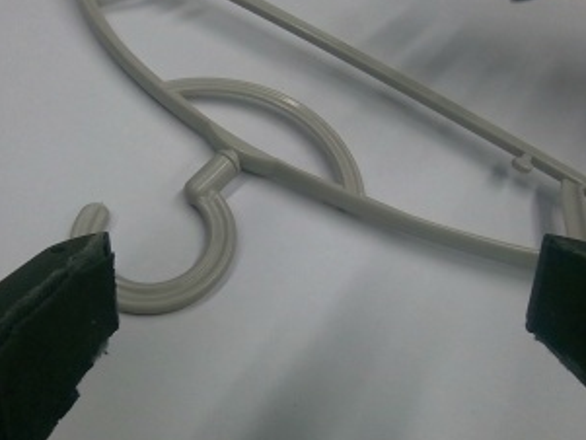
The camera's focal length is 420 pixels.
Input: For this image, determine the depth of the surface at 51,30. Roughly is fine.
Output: The depth is 25 centimeters.
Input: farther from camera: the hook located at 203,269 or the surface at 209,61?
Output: The surface at 209,61.
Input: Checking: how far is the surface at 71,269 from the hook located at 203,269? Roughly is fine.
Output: I'd say 10 centimeters.
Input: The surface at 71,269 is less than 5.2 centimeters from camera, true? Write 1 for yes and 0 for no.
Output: 0
